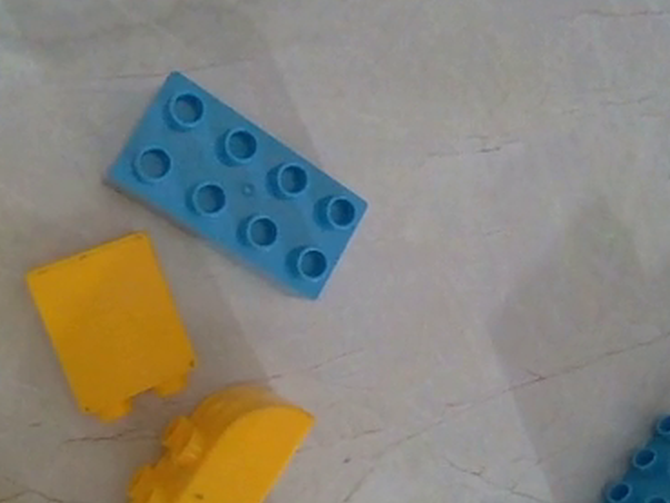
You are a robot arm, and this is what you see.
the blue brick near (238, 184) depth estimate - 18.5 centimetres
the surface at (231, 269) depth from viewpoint - 20.3 centimetres
the yellow curved brick near (206, 482) z-depth - 16.8 centimetres
foreground pick, the surface at (149, 335) vs the surface at (623, 443) - The surface at (149, 335)
distance from camera to the surface at (591, 347) - 25.5 centimetres
est. distance the yellow curved brick near (206, 482) to the surface at (215, 224) - 6.4 centimetres
